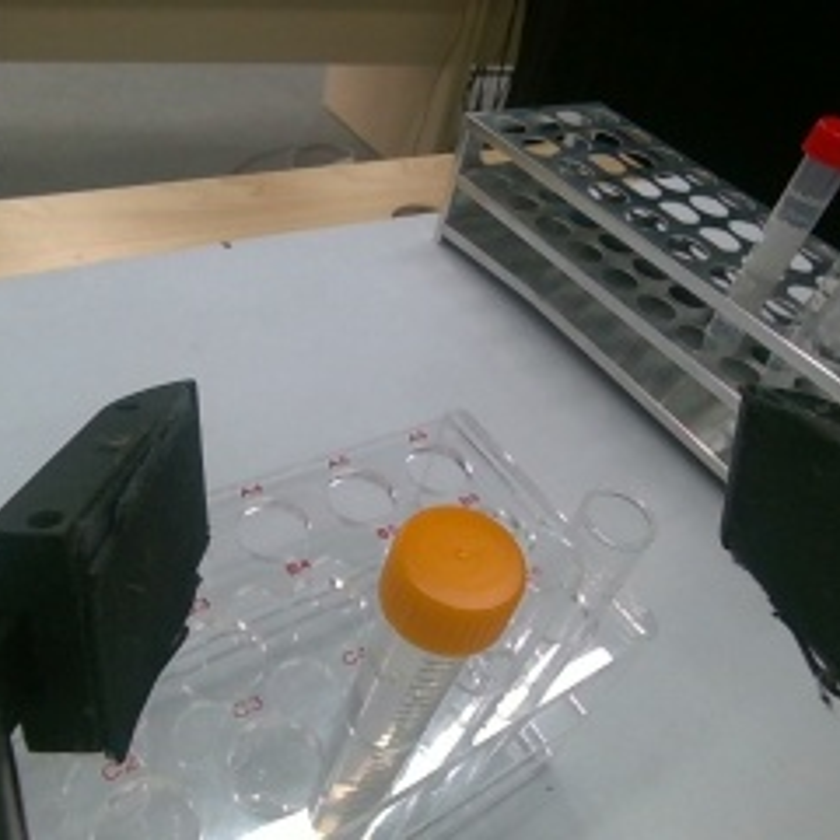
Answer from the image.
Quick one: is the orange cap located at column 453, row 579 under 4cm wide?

yep

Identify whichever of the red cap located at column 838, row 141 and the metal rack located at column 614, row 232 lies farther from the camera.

the metal rack

